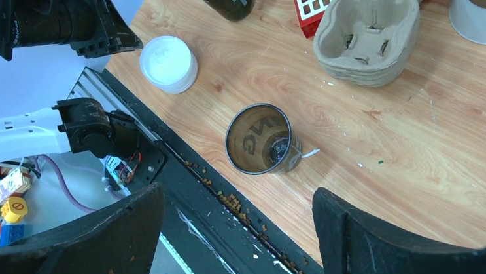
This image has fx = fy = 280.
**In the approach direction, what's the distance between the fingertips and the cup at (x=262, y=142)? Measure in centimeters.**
19.5 centimeters forward.

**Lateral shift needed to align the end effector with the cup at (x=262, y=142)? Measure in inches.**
About 1.0 inches to the right.

